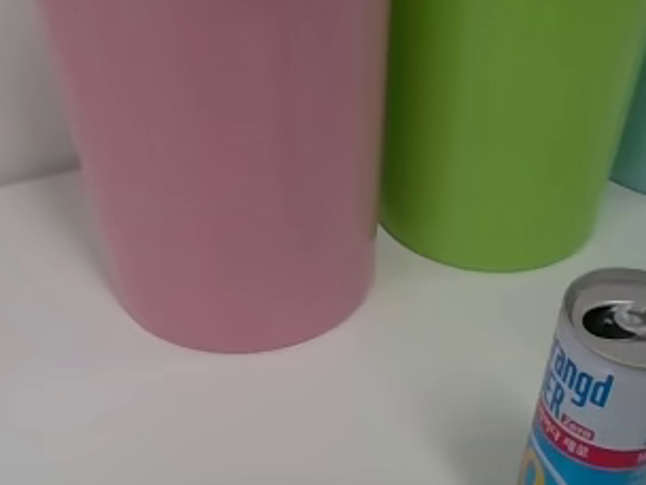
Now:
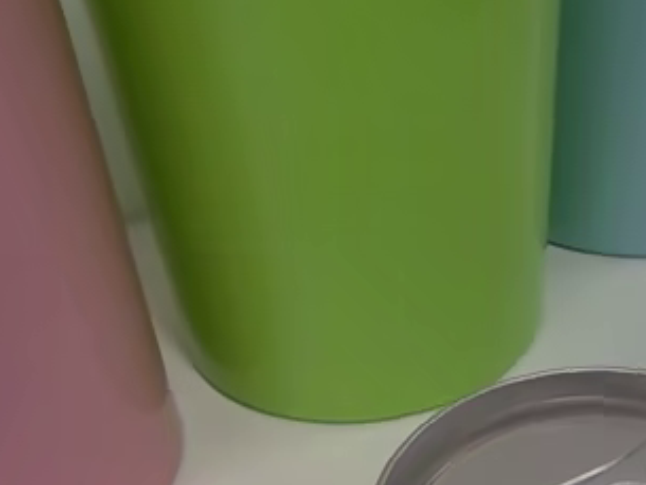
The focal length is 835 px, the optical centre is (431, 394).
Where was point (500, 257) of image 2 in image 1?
[586, 188]
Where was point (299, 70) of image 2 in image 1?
[504, 76]
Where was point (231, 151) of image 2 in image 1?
[455, 109]
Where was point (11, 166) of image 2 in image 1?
[367, 113]
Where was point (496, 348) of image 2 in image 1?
[572, 242]
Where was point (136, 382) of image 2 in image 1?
[377, 228]
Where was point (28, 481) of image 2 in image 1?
[330, 271]
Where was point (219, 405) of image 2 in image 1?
[398, 250]
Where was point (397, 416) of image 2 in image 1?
[506, 273]
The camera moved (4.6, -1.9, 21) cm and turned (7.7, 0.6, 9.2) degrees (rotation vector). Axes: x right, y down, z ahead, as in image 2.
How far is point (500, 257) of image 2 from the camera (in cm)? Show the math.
In image 1: (586, 188)
Lens distortion: small
Without the rotation = (586, 188) rotated by (-7.7, -0.6, -9.2) degrees = (548, 283)
Shift in x = 548 - 500 = 48 px
Pixels from centre = 548 - 431 = 117 px
Depth = (focal length * move right - pixels from centre * move ahead) / shift = (835 * 4.6 - 117 * 21) / 48 = (3841 - 2457) / 48 = 1384 / 48 = 28.8 cm
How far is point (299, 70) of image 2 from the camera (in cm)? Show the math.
In image 1: (504, 76)
Lens distortion: small
Without the rotation = (504, 76) rotated by (-7.7, -0.6, -9.2) degrees = (452, 192)
Shift in x = 452 - 299 = 153 px
Pixels from centre = 452 - 431 = 21 px
Depth = (focal length * move right - pixels from centre * move ahead) / shift = (835 * 4.6 - 21 * 21) / 153 = (3841 - 441) / 153 = 3400 / 153 = 22.2 cm
